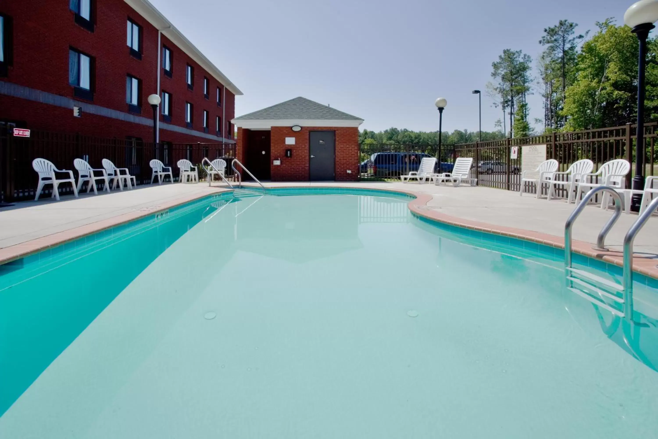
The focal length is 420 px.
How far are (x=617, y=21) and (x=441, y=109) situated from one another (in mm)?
30276

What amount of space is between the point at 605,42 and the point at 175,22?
32.6 metres

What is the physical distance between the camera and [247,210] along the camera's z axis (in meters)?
9.66

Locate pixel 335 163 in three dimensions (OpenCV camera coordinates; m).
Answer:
(0.30, -2.41, 18.25)

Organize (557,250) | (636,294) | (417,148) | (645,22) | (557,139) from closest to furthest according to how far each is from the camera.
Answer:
(636,294), (557,250), (645,22), (557,139), (417,148)

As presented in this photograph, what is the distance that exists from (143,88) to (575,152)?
16.7 meters

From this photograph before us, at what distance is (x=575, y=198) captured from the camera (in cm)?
905

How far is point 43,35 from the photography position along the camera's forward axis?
12.2m

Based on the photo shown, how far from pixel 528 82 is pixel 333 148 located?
39953 mm

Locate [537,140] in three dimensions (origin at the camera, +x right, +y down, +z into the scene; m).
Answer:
(5.59, -2.11, 11.25)

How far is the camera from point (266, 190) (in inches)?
572

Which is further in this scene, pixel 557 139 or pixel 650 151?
pixel 557 139

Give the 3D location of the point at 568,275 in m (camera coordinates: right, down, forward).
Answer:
(2.35, 0.55, 4.13)

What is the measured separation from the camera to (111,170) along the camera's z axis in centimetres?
1238

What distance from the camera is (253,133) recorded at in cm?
1973

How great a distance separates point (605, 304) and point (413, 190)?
9555mm

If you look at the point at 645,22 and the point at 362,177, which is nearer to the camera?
the point at 645,22

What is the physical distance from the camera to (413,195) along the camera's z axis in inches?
456

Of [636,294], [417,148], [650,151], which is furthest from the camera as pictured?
[417,148]

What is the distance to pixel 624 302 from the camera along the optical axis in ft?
11.1

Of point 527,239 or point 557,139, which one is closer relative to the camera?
point 527,239

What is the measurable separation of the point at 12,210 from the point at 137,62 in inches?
487

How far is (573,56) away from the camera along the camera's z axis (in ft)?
135
